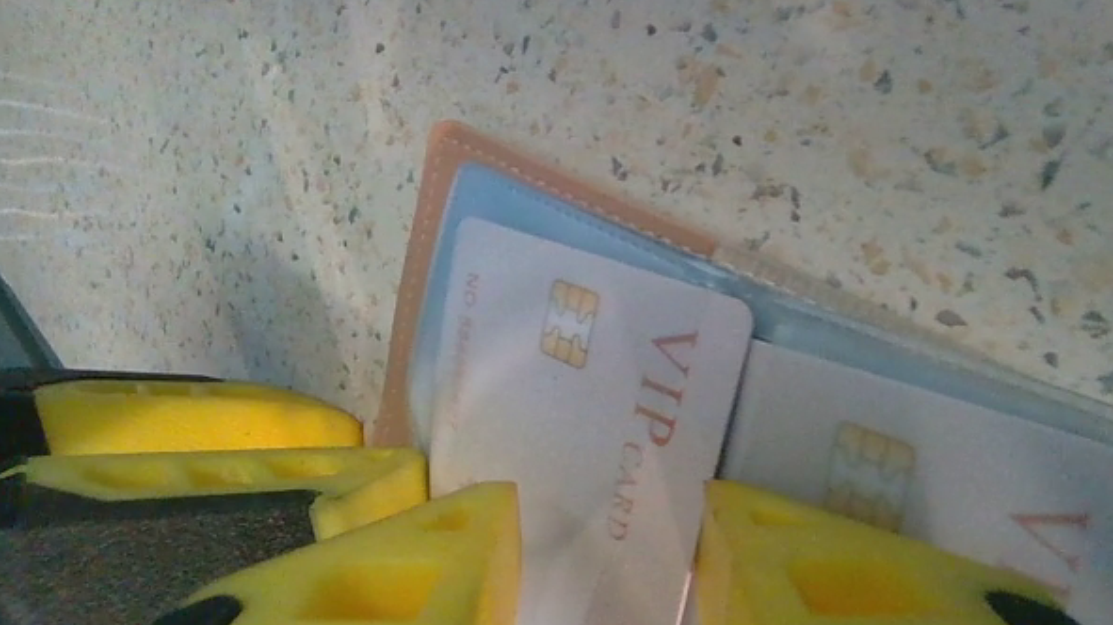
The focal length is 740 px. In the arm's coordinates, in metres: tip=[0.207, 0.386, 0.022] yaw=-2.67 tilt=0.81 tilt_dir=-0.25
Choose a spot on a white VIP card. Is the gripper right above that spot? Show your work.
White VIP card: at (590, 369)
Where the gripper would land: (633, 508)
Error right in the picture ≈ -0.007 m
Error up in the picture ≈ 0.018 m
Picture right, in the arm's axes = (cos(yaw), sin(yaw)) = (cos(-2.67), sin(-2.67)) = (-0.891, -0.454)
Picture up, in the arm's axes = (-sin(yaw), cos(yaw)) = (0.454, -0.891)
Move = error right * picture right + error up * picture up = -0.007 * (-0.891, -0.454) + 0.018 * (0.454, -0.891) = (0.014, -0.013) m
Goal = tip + move = (0.207, 0.386) + (0.014, -0.013) = (0.221, 0.373) m
Length of the move = sqrt(0.014^2 + (-0.013)^2) = 0.019 m
Lined up (within 0.02 m)? 0.019 < 0.02, so yes
